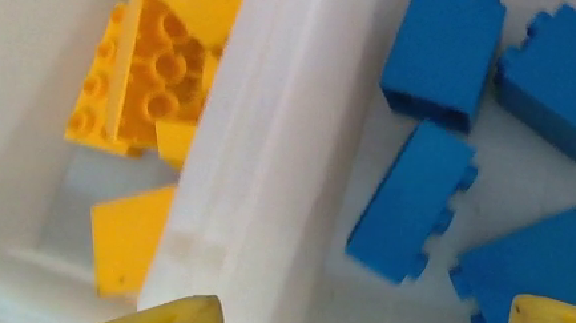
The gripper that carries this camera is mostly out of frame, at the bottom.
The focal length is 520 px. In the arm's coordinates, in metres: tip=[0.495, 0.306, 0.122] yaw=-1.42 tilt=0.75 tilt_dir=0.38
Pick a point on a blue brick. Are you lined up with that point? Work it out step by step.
Blue brick: at (406, 210)
Spot straight below the gripper: (424, 297)
Gap right in the image ≈ -0.001 m
Gap up in the image ≈ 0.027 m
Image right, in the arm's axes = (cos(yaw), sin(yaw)) = (cos(-1.42), sin(-1.42)) = (0.150, -0.989)
Image up, in the arm's axes = (-sin(yaw), cos(yaw)) = (0.989, 0.150)
Move = gap right × image right + gap up × image up = -0.001 × (0.150, -0.989) + 0.027 × (0.989, 0.150) = (0.027, 0.005) m
New position = tip + move = (0.495, 0.306) + (0.027, 0.005) = (0.522, 0.311) m
Length of the move = √(0.027² + 0.005²) = 0.027 m
Lined up (within 0.02 m)? 0.027 ≥ 0.02, so no
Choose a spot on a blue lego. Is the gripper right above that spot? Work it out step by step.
Blue lego: at (444, 47)
Spot straight below the gripper: (424, 297)
Gap right in the image ≈ 0.013 m
Gap up in the image ≈ 0.079 m
Image right, in the arm's axes = (cos(yaw), sin(yaw)) = (cos(-1.42), sin(-1.42)) = (0.150, -0.989)
Image up, in the arm's axes = (-sin(yaw), cos(yaw)) = (0.989, 0.150)
Move = gap right × image right + gap up × image up = 0.013 × (0.150, -0.989) + 0.079 × (0.989, 0.150) = (0.080, -0.001) m
New position = tip + move = (0.495, 0.306) + (0.080, -0.001) = (0.575, 0.305) m
Length of the move = √(0.080² + (-0.001)²) = 0.080 m
Lined up (within 0.02 m)? 0.080 ≥ 0.02, so no
